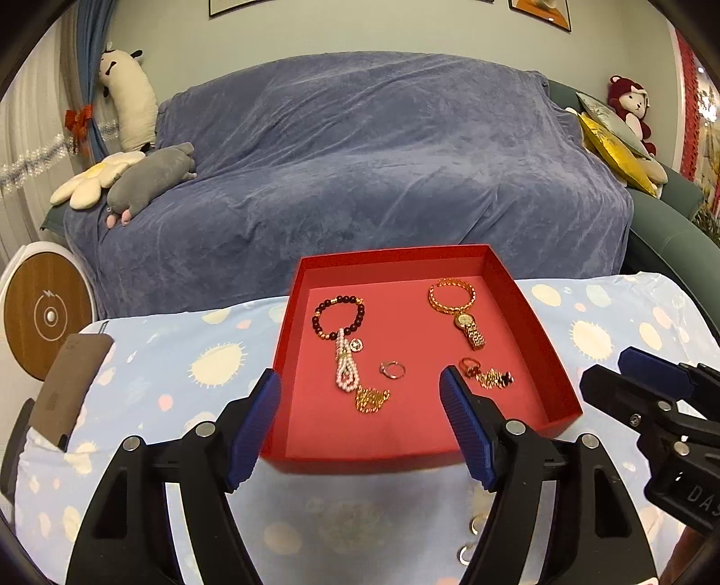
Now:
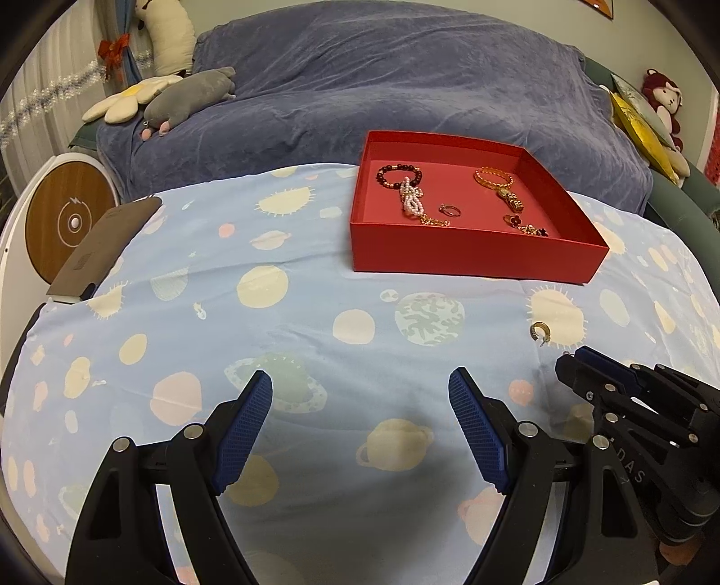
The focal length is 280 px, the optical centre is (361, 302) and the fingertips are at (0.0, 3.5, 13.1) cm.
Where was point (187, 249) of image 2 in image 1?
[135, 418]
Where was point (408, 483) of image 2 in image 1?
out of view
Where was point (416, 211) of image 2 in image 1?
[348, 386]
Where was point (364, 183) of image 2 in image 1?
[292, 345]
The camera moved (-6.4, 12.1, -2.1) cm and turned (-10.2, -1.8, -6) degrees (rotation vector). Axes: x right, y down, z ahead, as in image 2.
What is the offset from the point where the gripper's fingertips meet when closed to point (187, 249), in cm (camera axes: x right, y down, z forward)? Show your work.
Same point in image 1: (135, 418)
Lens distortion: too large to triangulate
Estimated depth: about 25.6 cm
Right of the camera: about -18.9 cm
Down from the camera: about -5.7 cm
From the fingertips = (right, down, depth) - fingertips = (-18.9, -5.7, 25.6) - (0.0, 3.5, 13.1) = (-18.9, -9.2, 12.5) cm
Would the fingertips close on that exact spot? no
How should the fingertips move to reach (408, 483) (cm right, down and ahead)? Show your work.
Same point in image 1: out of view, so can't triangulate
Estimated depth: about 13.0 cm
Right of the camera: about 2.6 cm
Down from the camera: about 10.0 cm
From the fingertips = (right, down, depth) - fingertips = (2.6, 10.0, 13.0) - (0.0, 3.5, 13.1) = (2.6, 6.5, -0.1) cm
Would the fingertips close on that exact spot? no
